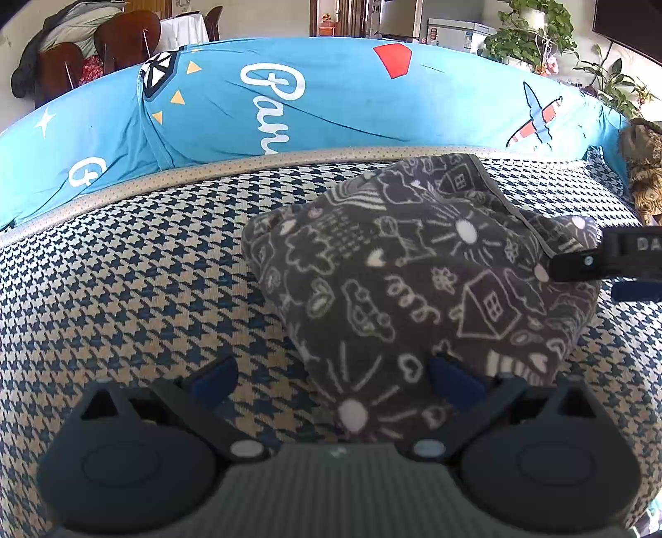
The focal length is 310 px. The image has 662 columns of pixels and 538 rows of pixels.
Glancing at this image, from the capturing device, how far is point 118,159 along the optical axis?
31.6 centimetres

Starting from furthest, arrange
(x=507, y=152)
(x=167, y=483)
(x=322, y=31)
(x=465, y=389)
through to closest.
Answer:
(x=322, y=31)
(x=507, y=152)
(x=465, y=389)
(x=167, y=483)

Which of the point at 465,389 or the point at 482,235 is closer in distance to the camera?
the point at 465,389

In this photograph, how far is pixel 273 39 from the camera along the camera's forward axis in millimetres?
309

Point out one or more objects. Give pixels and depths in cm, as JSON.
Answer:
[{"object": "houndstooth sofa seat", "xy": [137, 282], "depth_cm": 23.5}]

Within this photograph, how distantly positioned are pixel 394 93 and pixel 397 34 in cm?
214.1

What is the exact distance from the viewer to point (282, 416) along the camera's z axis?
17.7 centimetres

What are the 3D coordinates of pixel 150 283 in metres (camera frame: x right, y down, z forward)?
(-0.164, -0.002, 0.235)

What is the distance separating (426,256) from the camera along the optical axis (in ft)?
0.565

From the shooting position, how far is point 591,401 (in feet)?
0.202

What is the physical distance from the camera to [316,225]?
18.4 cm

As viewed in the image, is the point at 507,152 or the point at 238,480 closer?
the point at 238,480

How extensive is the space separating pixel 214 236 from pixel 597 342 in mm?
377

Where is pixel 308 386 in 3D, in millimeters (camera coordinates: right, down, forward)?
(-19, 65, 192)

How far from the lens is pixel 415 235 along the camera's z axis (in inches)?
7.04

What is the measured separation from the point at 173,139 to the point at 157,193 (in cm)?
7.4

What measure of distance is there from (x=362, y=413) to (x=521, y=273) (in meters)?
0.144

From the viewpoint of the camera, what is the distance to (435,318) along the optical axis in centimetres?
15.4
